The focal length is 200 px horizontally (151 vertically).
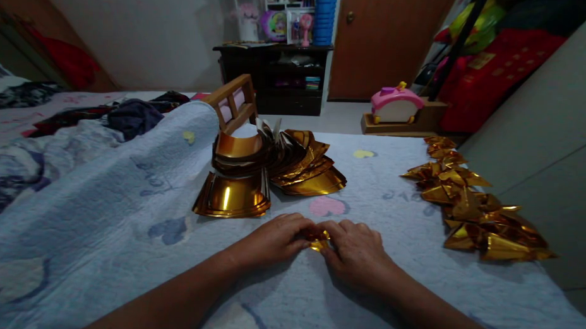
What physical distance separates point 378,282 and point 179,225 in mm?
324

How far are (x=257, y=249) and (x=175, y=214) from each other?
0.695 ft

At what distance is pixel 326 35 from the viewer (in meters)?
1.451

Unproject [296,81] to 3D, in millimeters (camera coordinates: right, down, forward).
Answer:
(30, -960, 1768)

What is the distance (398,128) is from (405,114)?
0.099 meters

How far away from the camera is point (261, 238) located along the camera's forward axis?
250 millimetres

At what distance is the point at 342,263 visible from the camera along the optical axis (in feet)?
0.792

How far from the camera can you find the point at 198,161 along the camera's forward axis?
58.7 cm

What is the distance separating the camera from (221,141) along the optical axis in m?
0.448

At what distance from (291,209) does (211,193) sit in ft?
0.502

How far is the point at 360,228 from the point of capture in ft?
0.976

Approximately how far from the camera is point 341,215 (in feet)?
1.166

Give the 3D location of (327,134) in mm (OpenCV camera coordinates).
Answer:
(110, -125, 632)

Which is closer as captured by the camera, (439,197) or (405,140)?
(439,197)

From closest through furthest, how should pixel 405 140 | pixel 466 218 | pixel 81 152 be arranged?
pixel 466 218
pixel 81 152
pixel 405 140

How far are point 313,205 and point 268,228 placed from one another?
0.131m

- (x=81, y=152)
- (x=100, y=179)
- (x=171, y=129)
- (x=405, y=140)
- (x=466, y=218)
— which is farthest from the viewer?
(x=405, y=140)

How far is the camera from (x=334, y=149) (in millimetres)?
544

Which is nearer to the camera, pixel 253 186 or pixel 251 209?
pixel 251 209

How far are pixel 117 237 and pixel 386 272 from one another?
0.448 m

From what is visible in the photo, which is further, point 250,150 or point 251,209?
point 250,150

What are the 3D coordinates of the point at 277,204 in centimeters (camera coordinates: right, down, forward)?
(-3.0, 10.6, 37.8)

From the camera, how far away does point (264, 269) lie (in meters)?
0.251
